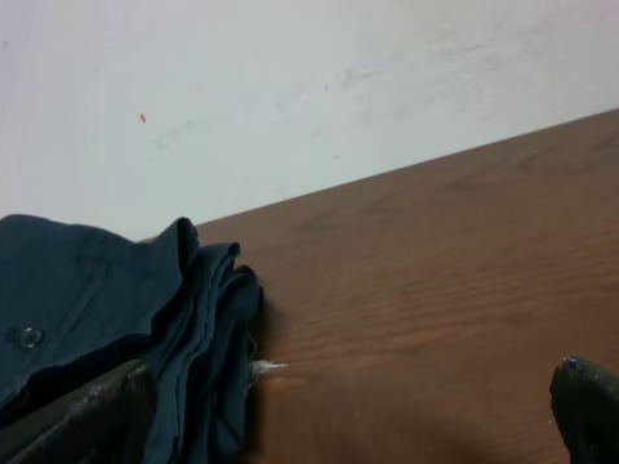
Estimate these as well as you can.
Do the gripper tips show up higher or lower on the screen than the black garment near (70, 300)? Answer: lower
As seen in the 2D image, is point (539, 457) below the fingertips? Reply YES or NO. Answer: YES
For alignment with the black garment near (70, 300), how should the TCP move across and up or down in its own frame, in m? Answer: left: 0.214, then down: 0.112
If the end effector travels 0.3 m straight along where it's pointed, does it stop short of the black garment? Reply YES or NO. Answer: NO
